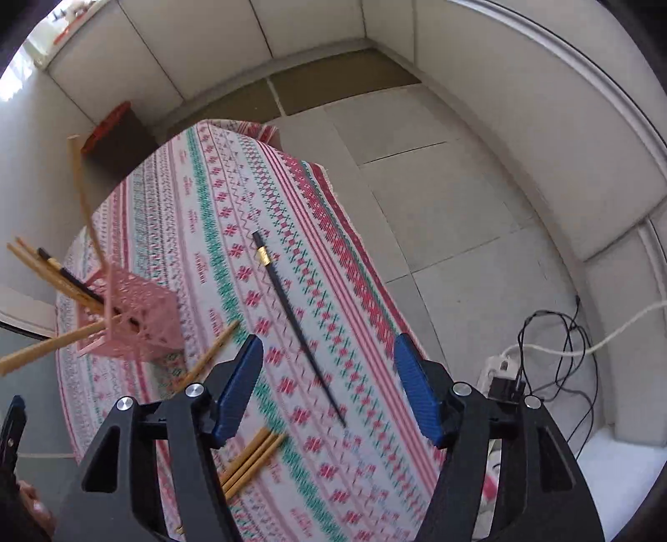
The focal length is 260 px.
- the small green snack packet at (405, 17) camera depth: Not found
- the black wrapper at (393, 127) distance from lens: No black wrapper in view
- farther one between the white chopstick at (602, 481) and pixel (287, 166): Not in frame
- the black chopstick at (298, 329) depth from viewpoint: 22.9 cm
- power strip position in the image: (498, 367)
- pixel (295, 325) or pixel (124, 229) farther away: Pixel (124, 229)
